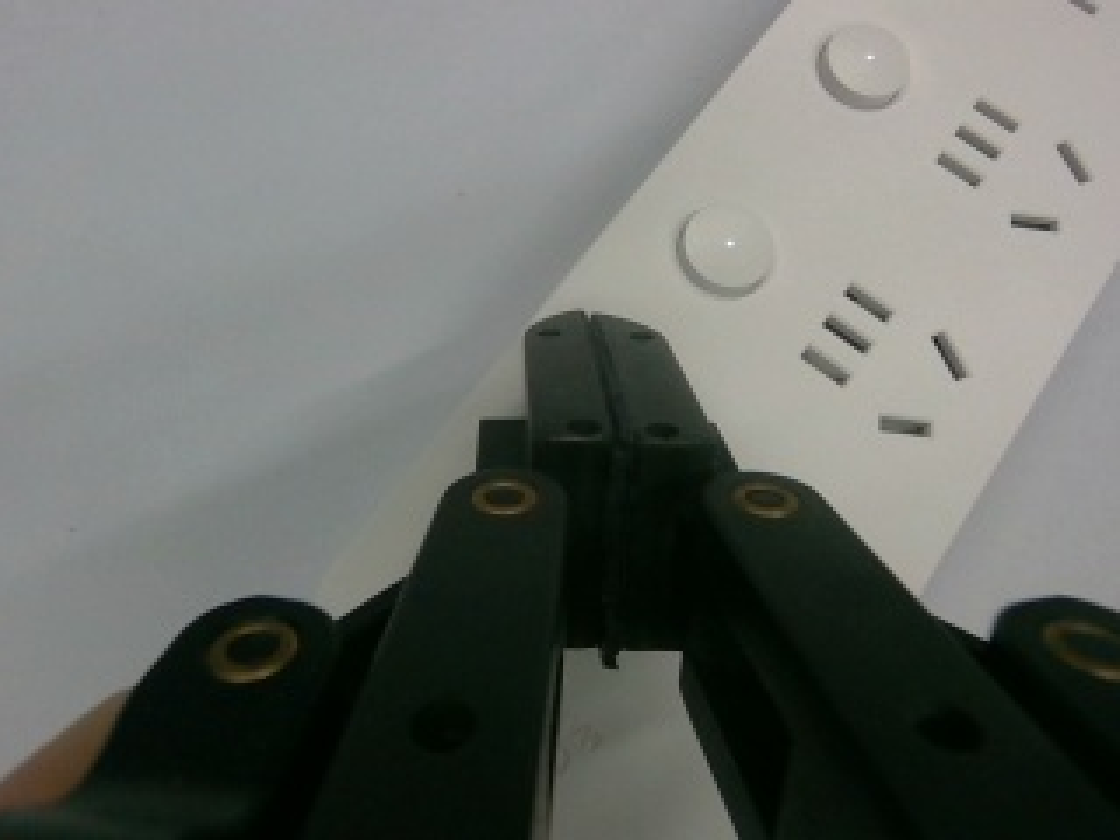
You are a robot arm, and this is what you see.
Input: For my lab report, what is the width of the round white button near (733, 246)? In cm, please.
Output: The width across the round white button near (733, 246) works out to 1.6 centimetres.
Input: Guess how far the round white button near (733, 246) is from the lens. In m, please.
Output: From the viewpoint of this photo, the round white button near (733, 246) is 0.121 metres away.
